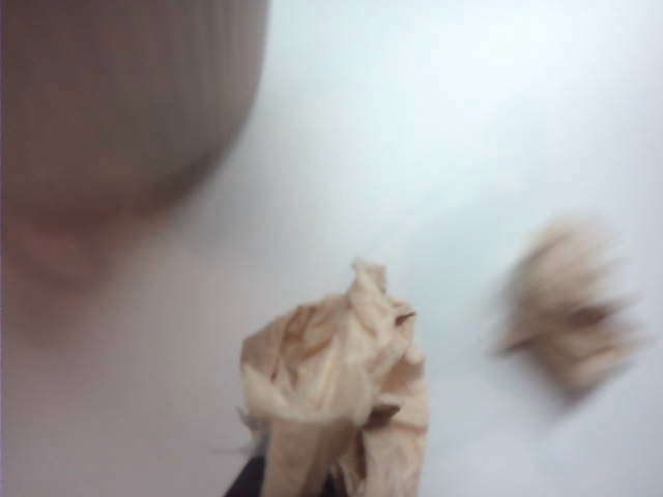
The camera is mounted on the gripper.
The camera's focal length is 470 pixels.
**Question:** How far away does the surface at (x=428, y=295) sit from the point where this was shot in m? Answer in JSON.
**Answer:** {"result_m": 0.239}

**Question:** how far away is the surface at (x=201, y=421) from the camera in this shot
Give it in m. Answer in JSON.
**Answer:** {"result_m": 0.209}

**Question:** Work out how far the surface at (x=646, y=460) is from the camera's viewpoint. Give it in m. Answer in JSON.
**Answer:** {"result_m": 0.235}

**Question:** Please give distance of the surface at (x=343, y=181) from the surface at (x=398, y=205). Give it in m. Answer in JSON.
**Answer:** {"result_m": 0.032}

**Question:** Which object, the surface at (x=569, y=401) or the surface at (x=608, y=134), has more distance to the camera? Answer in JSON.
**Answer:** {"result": "surface at (x=608, y=134)"}

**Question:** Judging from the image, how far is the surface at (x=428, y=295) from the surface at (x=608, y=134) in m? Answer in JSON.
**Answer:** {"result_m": 0.149}

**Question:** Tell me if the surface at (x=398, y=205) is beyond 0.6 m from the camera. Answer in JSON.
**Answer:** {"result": false}

